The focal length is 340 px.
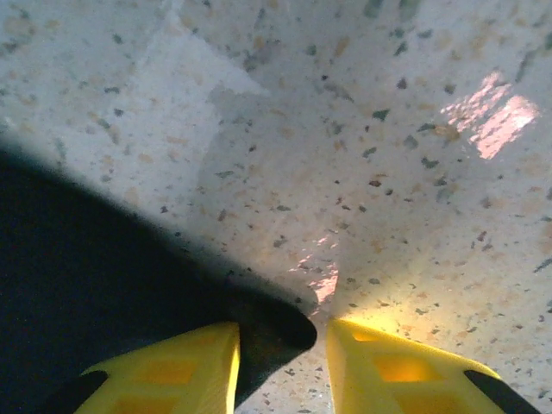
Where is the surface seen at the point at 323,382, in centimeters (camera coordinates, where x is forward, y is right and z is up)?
(10.4, 1.4, -5.3)

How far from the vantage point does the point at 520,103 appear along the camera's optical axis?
5.5 cm

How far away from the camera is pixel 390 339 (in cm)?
7.6

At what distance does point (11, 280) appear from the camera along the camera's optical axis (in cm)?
8.5

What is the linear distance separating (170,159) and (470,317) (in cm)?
8.0

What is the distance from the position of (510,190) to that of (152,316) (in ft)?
0.29

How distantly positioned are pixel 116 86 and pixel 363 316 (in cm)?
7.6

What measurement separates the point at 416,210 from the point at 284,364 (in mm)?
58

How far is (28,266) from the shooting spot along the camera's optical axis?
0.08m

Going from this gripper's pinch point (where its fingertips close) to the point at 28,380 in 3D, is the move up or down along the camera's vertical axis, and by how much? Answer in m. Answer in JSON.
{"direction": "down", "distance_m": 0.020}

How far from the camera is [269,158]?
6.5cm

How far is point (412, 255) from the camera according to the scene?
7.4 centimetres

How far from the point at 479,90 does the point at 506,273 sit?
43mm

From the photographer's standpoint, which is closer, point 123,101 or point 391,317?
point 123,101

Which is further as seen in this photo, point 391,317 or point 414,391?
point 391,317

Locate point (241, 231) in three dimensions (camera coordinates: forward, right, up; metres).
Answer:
(0.076, -0.008, -0.005)

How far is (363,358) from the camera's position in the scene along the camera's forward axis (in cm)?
6.8

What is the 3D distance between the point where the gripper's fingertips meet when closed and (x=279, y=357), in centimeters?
0.8

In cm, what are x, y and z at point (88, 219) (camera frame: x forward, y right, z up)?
(7.6, -4.3, -0.2)

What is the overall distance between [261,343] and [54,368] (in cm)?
6.6

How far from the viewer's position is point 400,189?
66mm

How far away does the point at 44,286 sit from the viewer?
8.6cm

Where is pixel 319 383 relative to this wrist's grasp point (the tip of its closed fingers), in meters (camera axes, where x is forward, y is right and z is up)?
(0.012, 0.012, -0.019)

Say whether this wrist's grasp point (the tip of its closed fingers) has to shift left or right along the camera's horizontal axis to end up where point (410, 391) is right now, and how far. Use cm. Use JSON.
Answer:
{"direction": "right", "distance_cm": 2.1}
